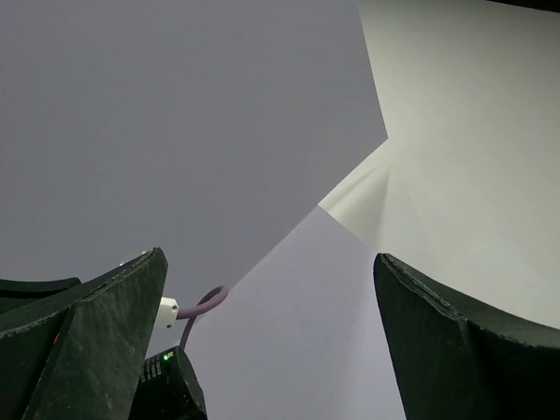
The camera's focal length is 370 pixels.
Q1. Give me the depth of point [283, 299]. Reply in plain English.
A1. From the lens, point [283, 299] is about 1.084m away.

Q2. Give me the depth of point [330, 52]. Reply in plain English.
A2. From the lens, point [330, 52] is about 0.910m away.

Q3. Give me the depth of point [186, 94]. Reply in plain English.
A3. From the lens, point [186, 94] is about 0.747m away.

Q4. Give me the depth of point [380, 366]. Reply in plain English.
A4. From the lens, point [380, 366] is about 0.893m away.

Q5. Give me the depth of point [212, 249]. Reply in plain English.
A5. From the lens, point [212, 249] is about 1.021m away.

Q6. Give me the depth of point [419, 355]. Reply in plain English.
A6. From the lens, point [419, 355] is about 0.098m away.

